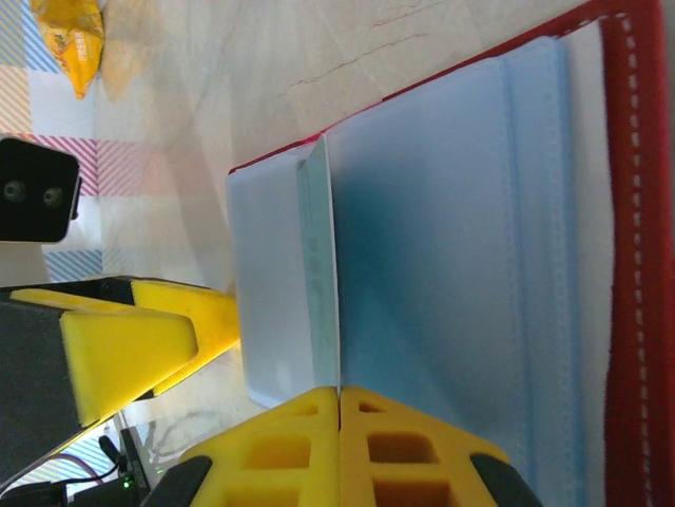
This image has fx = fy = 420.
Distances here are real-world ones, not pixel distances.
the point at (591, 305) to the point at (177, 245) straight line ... 260 mm
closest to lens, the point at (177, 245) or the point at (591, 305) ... the point at (591, 305)
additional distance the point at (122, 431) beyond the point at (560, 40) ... 456 mm
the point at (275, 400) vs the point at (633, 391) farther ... the point at (275, 400)
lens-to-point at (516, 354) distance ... 76 mm
